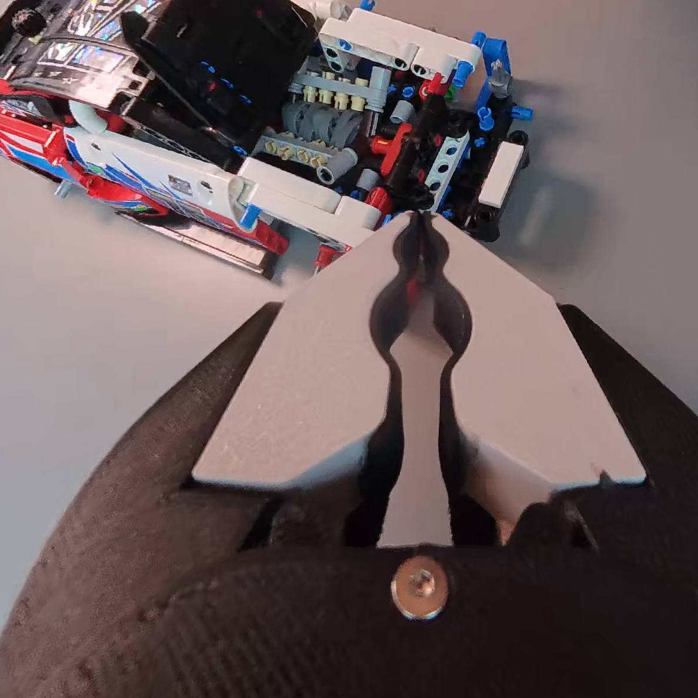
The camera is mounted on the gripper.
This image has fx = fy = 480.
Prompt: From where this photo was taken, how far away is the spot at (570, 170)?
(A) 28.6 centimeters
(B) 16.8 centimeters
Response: B

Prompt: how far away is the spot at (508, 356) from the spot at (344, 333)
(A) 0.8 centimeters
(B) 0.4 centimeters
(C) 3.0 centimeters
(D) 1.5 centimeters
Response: C

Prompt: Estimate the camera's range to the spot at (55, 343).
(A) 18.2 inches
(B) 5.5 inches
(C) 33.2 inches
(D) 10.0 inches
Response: D

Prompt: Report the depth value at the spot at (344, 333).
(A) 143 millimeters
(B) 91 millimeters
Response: B

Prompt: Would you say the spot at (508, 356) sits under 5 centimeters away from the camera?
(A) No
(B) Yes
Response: A

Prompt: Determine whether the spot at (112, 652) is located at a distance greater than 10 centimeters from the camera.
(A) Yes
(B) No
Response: B

